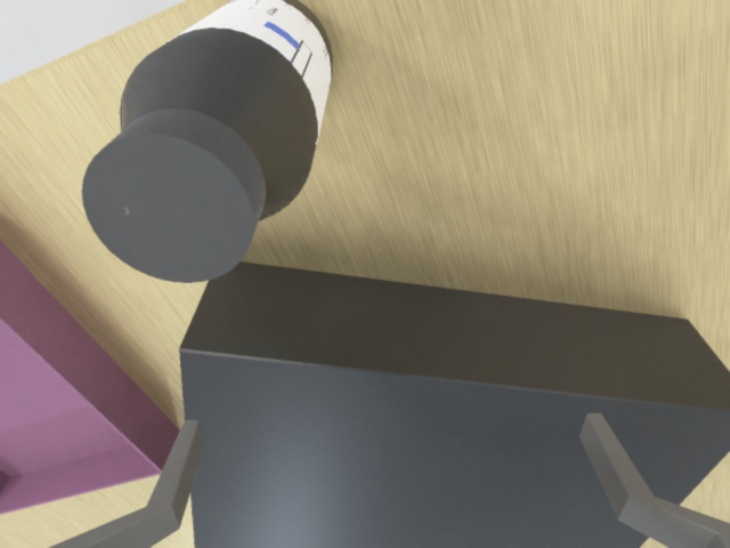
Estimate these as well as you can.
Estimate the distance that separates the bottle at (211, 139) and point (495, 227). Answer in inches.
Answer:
approx. 6.5 inches
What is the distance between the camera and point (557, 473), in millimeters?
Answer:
approx. 232 millimeters
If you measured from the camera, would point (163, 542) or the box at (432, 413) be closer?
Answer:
the box at (432, 413)
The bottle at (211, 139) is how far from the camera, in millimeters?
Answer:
approx. 87 millimeters
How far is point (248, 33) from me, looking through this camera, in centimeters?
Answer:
approx. 11.7 centimeters
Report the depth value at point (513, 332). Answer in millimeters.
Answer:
approx. 227 millimeters
